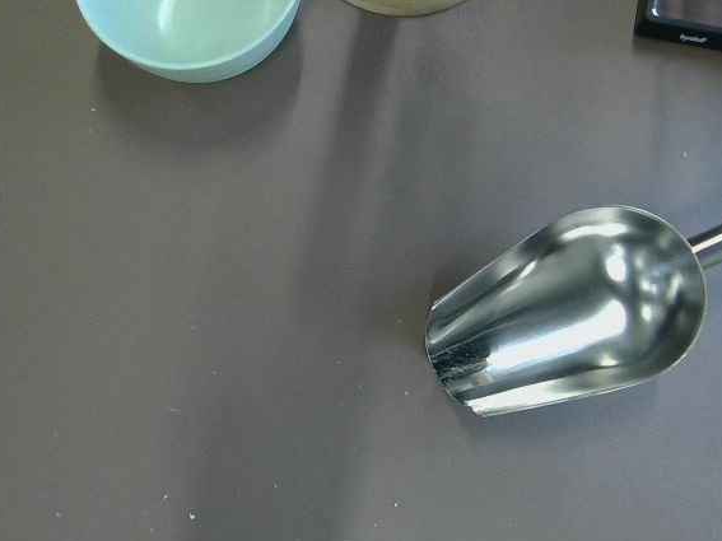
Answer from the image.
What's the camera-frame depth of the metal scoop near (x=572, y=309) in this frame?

32.7 cm.

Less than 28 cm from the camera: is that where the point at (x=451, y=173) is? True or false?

False.

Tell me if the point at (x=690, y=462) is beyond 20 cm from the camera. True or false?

True.

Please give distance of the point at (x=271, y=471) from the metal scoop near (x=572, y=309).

19.5 cm.

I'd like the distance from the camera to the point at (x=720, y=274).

35.2 cm.

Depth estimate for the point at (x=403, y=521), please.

33.5 cm.

